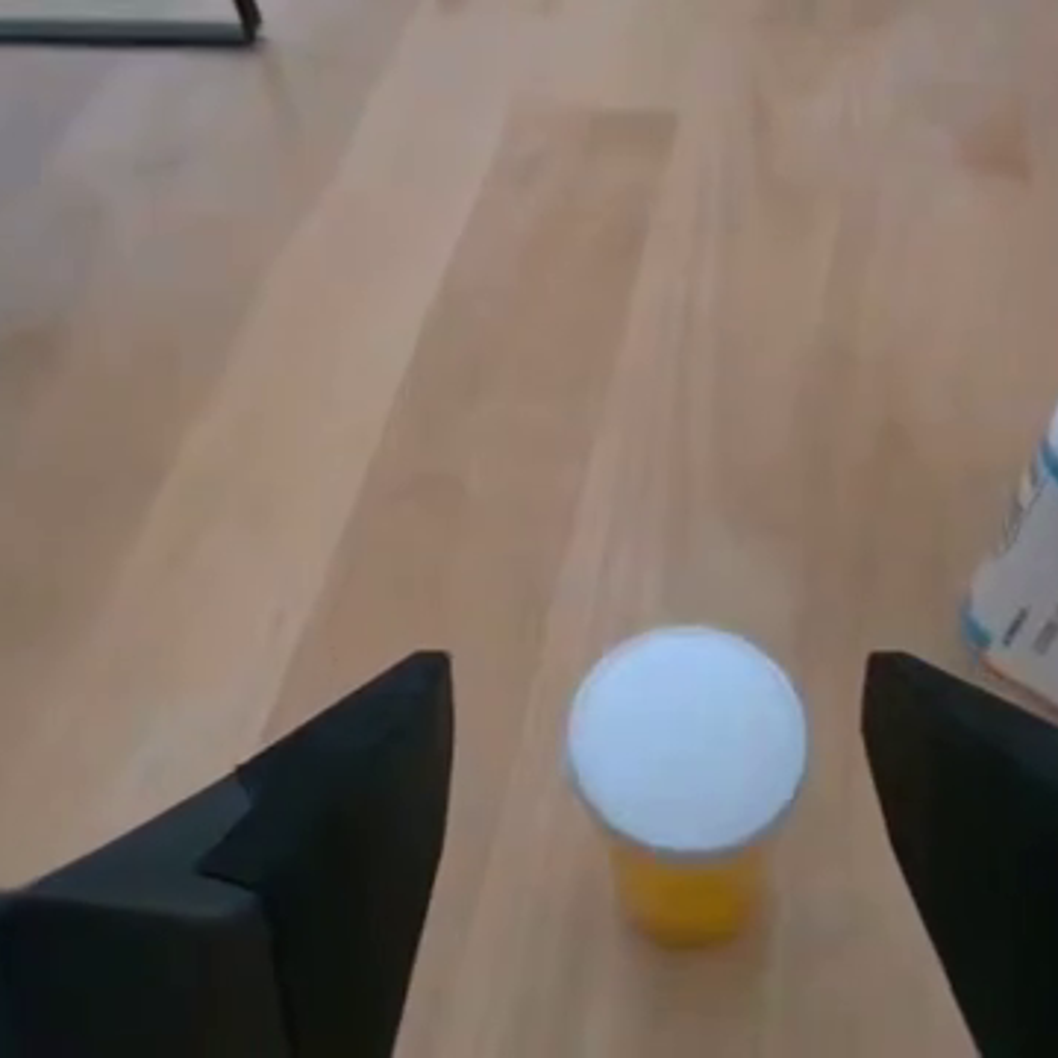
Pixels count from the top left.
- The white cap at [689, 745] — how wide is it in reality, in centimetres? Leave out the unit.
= 2.7
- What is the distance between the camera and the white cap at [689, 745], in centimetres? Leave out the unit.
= 10.7
